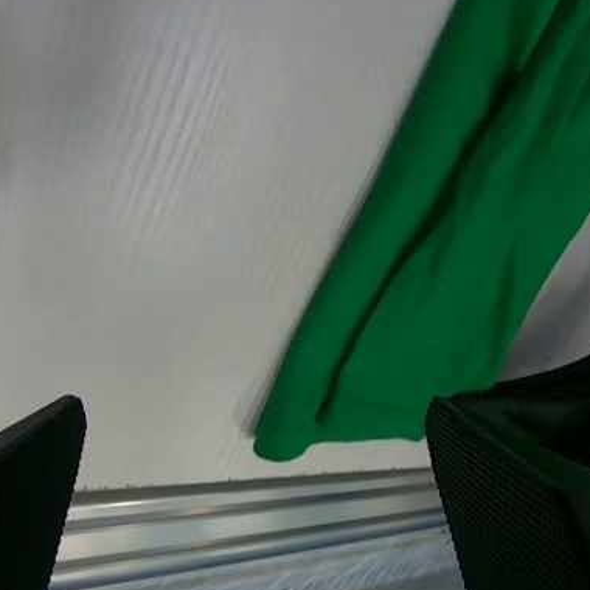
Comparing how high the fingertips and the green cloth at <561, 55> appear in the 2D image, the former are lower.
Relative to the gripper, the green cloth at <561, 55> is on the right.
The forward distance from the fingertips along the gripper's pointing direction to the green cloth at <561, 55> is 16.2 centimeters.
